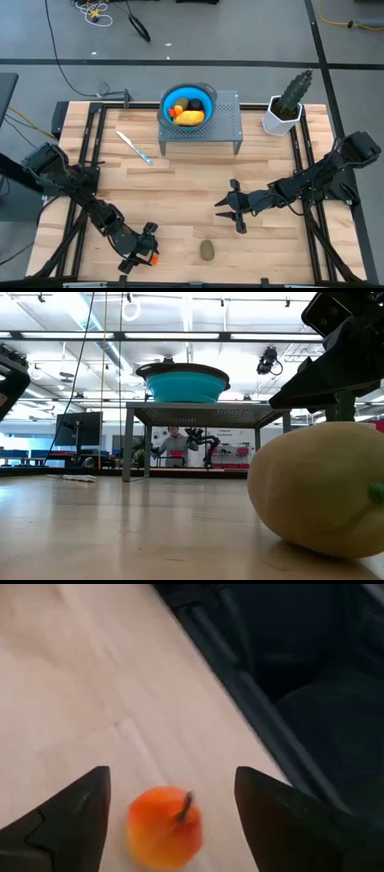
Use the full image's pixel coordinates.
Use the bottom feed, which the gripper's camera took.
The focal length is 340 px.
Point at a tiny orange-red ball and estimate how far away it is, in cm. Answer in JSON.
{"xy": [164, 829], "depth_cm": 11.9}
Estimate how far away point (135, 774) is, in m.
0.151
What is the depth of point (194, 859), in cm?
13.8
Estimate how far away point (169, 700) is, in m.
0.173
